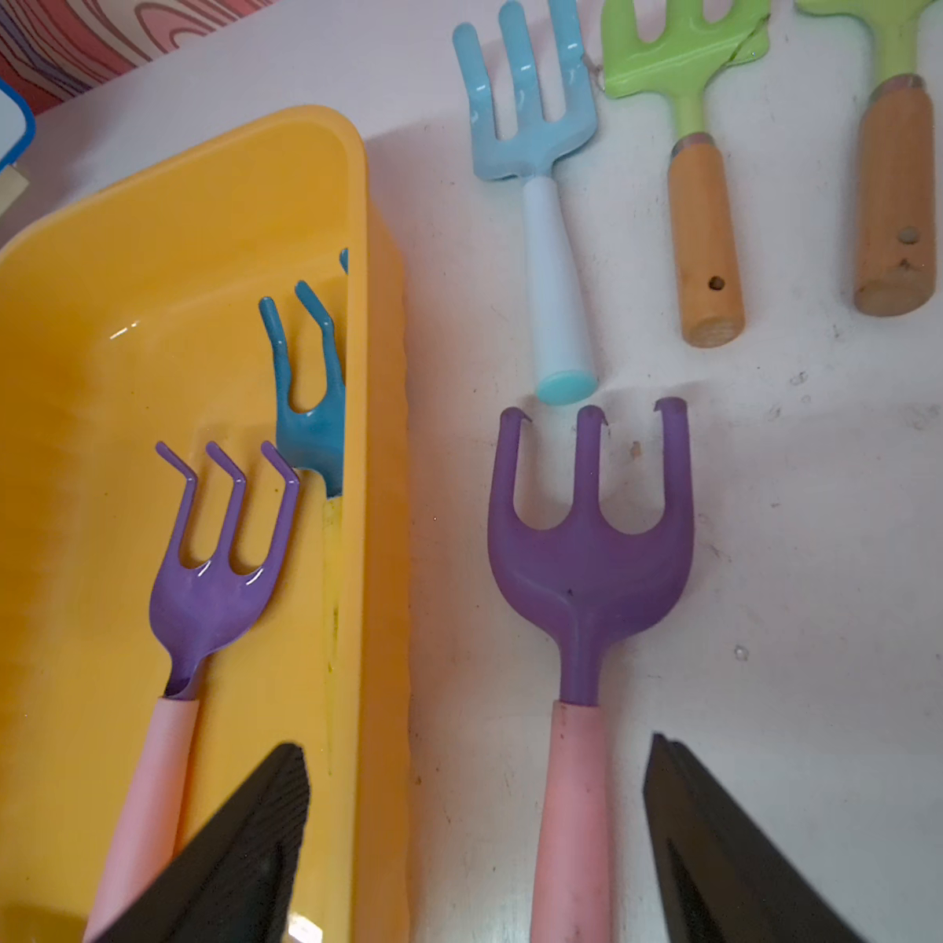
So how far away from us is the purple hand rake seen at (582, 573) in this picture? 18.0 centimetres
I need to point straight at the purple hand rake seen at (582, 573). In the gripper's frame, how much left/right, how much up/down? right: 3.1 centimetres, then down: 2.2 centimetres
